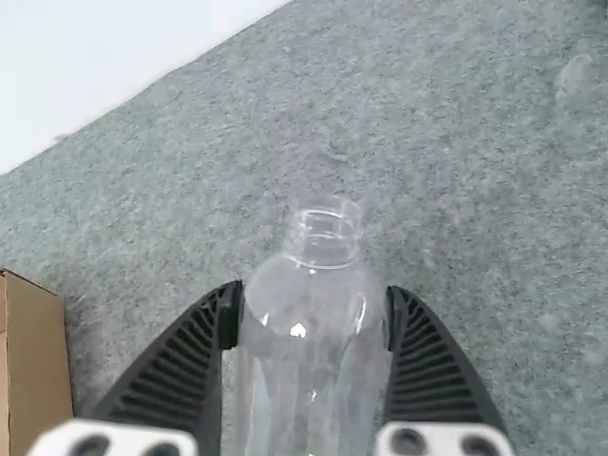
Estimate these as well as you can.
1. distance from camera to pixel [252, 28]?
Roughly 17.0 inches from the viewpoint.
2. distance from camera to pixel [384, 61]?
Roughly 13.8 inches from the viewpoint.
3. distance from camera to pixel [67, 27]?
Roughly 15.1 inches from the viewpoint.
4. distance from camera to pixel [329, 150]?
Roughly 12.5 inches from the viewpoint.
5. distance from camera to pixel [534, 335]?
Roughly 8.5 inches from the viewpoint.
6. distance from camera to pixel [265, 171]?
Roughly 12.8 inches from the viewpoint.
